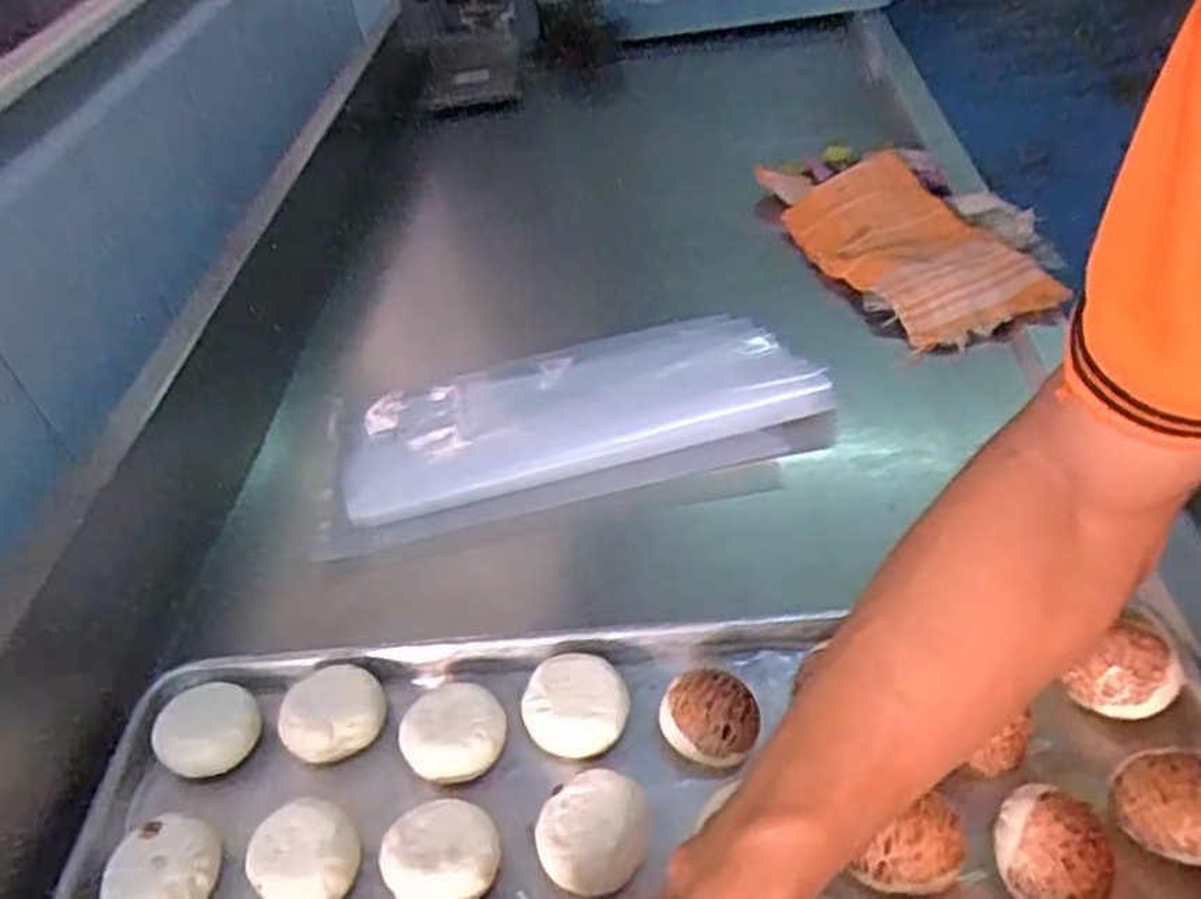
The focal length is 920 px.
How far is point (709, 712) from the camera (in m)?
0.477
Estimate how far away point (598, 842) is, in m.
0.444
